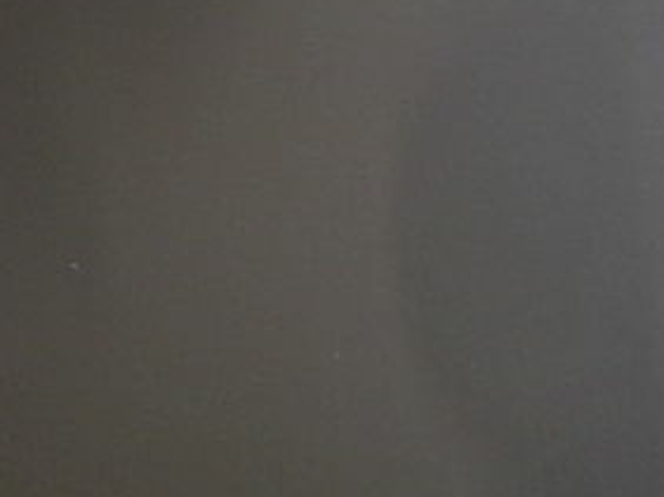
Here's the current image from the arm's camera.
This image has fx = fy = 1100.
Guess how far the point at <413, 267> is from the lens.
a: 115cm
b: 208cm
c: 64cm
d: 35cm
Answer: d: 35cm
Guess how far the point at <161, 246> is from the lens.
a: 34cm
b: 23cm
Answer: a: 34cm
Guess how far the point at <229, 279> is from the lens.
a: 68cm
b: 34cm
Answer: b: 34cm
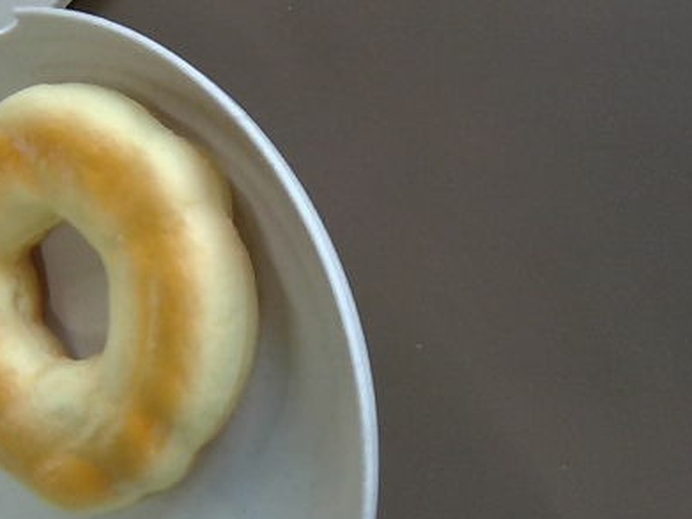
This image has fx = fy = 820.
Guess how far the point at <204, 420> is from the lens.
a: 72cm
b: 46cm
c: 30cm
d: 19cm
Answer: d: 19cm
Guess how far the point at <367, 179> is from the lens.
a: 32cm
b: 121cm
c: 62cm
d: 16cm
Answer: a: 32cm
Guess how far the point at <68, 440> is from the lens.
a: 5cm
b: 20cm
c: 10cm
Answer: b: 20cm
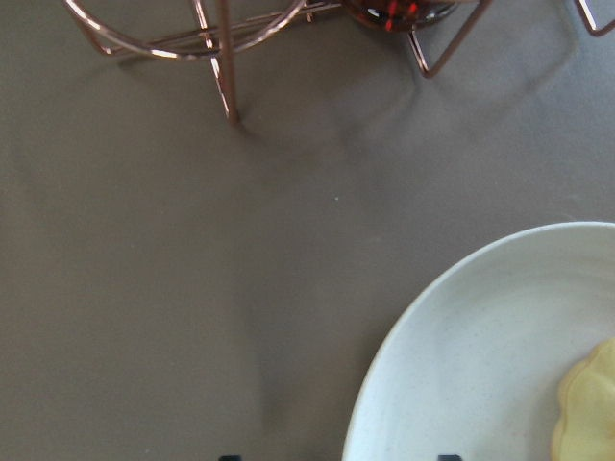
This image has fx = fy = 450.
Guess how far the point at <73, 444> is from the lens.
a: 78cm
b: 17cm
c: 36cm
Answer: b: 17cm
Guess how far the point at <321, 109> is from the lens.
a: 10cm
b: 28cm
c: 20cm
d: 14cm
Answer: c: 20cm
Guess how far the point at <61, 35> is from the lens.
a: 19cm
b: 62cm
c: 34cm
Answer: a: 19cm
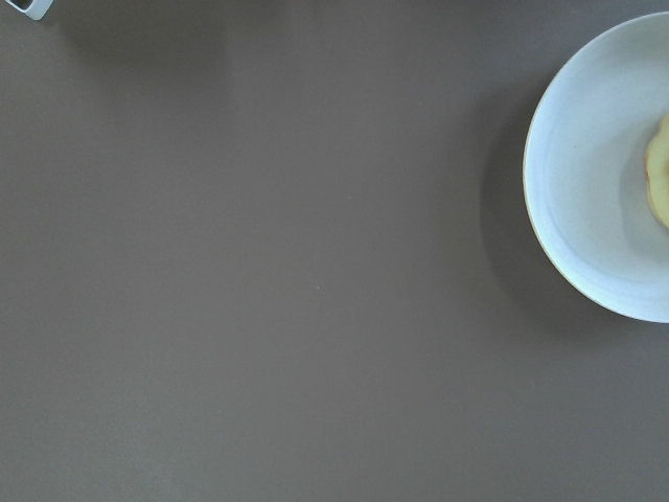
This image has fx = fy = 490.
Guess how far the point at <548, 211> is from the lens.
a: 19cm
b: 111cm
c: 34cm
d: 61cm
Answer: c: 34cm
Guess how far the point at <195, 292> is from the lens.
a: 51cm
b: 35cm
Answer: b: 35cm
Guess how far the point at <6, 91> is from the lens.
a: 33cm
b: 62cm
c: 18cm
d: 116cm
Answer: a: 33cm
